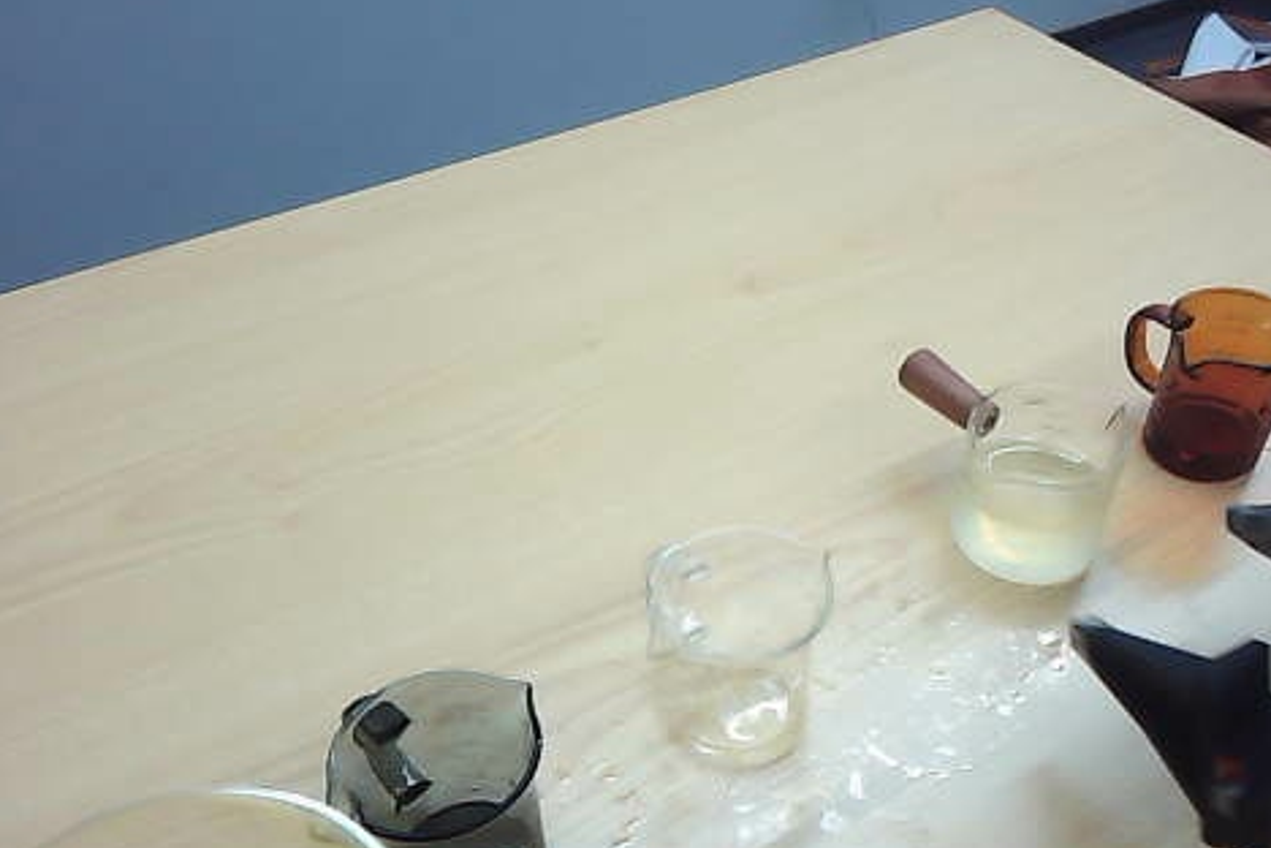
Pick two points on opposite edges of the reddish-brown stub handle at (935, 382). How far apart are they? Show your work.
Physical size ≈ 3.7 cm
Edges: (904, 360), (973, 409)
Apparent size = √((973 − 904)² + (409 − 360)²) = 85 px
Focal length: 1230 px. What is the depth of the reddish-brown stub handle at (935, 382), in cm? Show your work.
Depth = focal length × physical size ÷ apparent size = 1230 × 3.7 ÷ 85 = 53.5 cm
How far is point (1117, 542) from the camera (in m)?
0.504
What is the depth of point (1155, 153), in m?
0.731
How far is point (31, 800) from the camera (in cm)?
40.8
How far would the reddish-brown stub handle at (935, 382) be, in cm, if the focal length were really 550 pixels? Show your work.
Depth = focal length × physical size ÷ apparent size = 550 × 3.7 ÷ 85 = 23.9 cm
